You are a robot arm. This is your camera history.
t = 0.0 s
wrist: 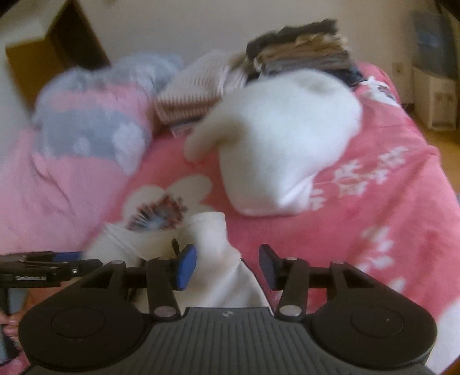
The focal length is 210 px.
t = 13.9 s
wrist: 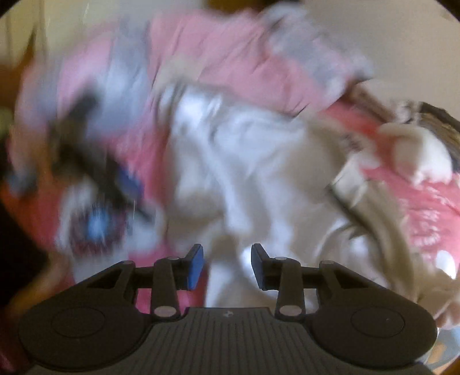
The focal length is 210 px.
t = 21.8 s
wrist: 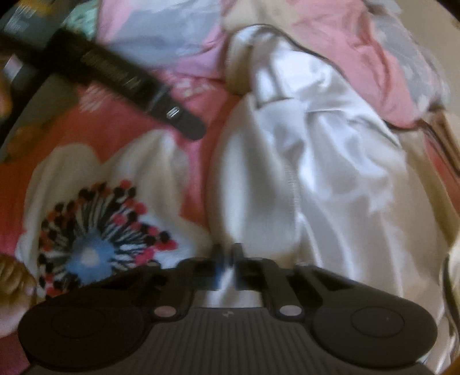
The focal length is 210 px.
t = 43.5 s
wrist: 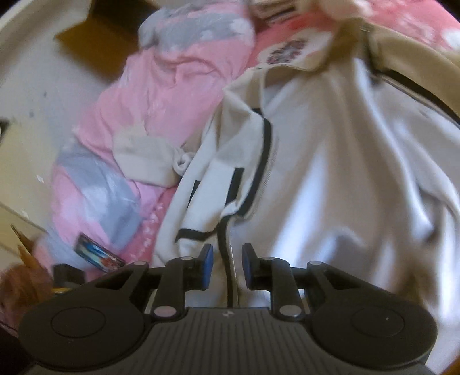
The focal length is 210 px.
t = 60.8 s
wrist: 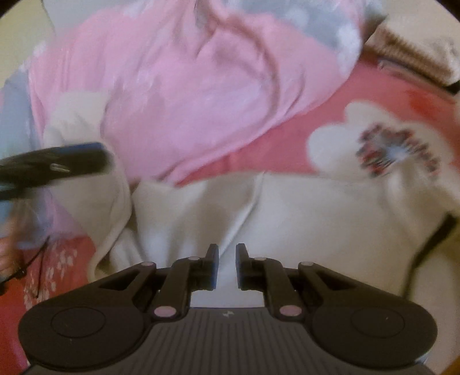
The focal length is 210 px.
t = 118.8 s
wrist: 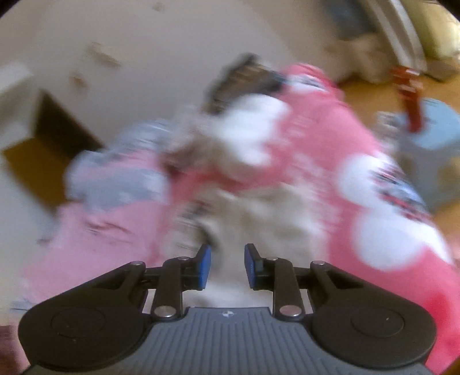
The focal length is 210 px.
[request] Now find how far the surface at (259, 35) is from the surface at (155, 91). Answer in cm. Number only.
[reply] 94.3
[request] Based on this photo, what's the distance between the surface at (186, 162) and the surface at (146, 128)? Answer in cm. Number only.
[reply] 31.0
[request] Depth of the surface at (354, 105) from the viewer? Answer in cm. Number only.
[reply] 115.7
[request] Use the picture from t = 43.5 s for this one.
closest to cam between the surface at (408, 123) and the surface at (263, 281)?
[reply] surface at (263, 281)
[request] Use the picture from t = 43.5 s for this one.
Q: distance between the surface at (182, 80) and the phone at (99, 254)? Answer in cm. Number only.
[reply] 52.2
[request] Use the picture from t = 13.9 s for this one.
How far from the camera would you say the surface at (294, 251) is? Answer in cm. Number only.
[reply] 26.2
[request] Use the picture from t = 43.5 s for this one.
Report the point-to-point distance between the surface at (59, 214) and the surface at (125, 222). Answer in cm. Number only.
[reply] 22.2
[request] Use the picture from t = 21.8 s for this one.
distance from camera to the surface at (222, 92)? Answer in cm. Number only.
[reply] 27.7
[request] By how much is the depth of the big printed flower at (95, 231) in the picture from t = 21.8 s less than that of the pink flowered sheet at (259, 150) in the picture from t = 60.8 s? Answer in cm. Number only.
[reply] 11.3
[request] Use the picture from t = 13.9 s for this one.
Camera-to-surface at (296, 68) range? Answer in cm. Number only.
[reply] 60.7
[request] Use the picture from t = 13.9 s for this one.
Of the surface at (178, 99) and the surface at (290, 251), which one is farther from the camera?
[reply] surface at (178, 99)
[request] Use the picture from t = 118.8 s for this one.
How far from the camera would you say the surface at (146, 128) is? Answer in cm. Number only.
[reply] 92.0
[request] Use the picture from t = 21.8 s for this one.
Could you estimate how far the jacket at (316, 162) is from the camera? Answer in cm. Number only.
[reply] 22.6
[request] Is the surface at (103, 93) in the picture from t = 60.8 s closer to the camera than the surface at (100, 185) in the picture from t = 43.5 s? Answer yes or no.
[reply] yes
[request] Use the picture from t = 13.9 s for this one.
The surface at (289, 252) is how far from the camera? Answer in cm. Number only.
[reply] 26.5
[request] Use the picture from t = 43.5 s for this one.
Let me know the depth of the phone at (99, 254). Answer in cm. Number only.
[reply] 46.9
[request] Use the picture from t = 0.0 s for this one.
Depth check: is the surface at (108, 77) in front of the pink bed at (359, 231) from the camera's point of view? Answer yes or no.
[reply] no
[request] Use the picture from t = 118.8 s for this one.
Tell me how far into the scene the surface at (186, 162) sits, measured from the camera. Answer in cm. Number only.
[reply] 81.4
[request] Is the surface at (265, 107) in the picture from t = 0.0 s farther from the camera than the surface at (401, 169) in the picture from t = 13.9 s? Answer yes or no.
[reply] no
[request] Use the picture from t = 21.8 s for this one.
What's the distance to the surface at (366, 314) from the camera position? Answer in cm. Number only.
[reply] 4.9
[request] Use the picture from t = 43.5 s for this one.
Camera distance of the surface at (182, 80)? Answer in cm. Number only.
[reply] 53.8
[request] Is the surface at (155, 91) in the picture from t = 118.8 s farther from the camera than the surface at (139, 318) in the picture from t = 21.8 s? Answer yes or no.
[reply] yes
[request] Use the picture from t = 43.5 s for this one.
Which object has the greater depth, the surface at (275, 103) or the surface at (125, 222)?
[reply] surface at (125, 222)
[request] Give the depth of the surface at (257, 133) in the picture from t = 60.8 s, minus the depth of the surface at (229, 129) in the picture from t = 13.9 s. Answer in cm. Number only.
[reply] -17.3
